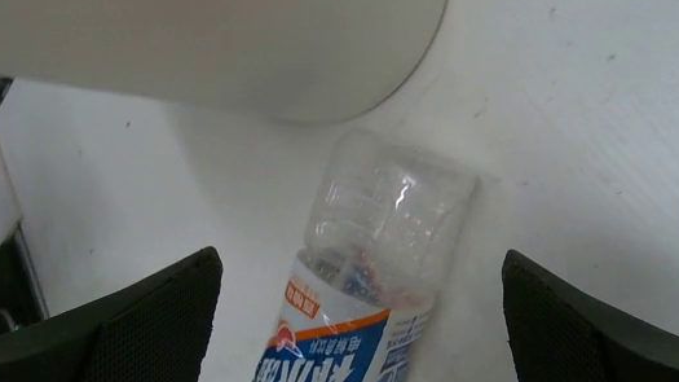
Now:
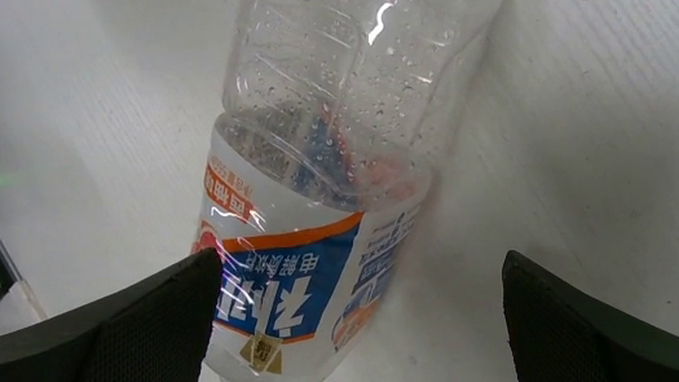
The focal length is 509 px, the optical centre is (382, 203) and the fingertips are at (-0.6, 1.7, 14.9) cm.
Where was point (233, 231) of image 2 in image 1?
[303, 324]
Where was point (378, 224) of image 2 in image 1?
[399, 319]
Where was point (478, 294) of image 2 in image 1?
out of view
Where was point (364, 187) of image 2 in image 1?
[390, 293]
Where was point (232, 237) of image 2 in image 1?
[302, 329]
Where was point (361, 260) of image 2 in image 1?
[387, 346]
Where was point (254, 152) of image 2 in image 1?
[322, 272]
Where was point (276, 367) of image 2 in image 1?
out of view
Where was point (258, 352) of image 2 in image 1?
out of view
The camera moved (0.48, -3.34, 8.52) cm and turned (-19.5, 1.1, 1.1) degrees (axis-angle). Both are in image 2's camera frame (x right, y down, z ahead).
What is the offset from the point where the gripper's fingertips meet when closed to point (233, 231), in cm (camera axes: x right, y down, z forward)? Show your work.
Match in image 1: (303, 324)
Lens distortion: small
Corrected for the turn = (303, 324) rotated by (19.5, -1.1, -1.1) degrees = (295, 150)
Parallax in y = 150 − 231 = -81 px
Pixels from centre = 150 − 203 = -53 px
Depth = (focal length × move down − pixels from centre × move ahead) ÷ parallax = (509 × (-3.34) − (-53) × 8.52) ÷ (-81) = (-1700.06 − (-451.56)) ÷ (-81) = -1248.5 ÷ (-81) = 15.4 cm
Right of the camera = (x − centre x) × depth ÷ focal length = (233 − 382) × 15.4 ÷ 509 = -4.5 cm
Down from the camera = (y − centre y) × depth ÷ focal length = (231 − 203) × 15.4 ÷ 509 = 0.8 cm
From the fingertips = (right, down, depth) − fingertips = (-4.5, 0.8, 15.4) − (-0.6, 1.7, 14.9) = (-3.9, -0.9, 0.5) cm
Between the fingers? maybe
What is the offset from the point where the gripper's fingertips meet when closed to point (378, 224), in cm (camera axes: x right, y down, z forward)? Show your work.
Match in image 1: (399, 319)
Lens distortion: small
Corrected for the turn = (399, 319) rotated by (19.5, -1.1, -1.1) degrees = (389, 143)
Parallax in y = 143 − 224 = -81 px
Pixels from centre = 143 − 203 = -60 px
Depth = (focal length × move down − pixels from centre × move ahead) ÷ parallax = (509 × (-3.34) − (-60) × 8.52) ÷ (-81) = (-1700.06 − (-511.2)) ÷ (-81) = -1188.86 ÷ (-81) = 14.7 cm
Right of the camera = (x − centre x) × depth ÷ focal length = (378 − 382) × 14.7 ÷ 509 = -0.1 cm
Down from the camera = (y − centre y) × depth ÷ focal length = (224 − 203) × 14.7 ÷ 509 = 0.6 cm
From the fingertips = (right, down, depth) − fingertips = (-0.1, 0.6, 14.7) − (-0.6, 1.7, 14.9) = (0.5, -1.1, -0.2) cm
Between the fingers? maybe
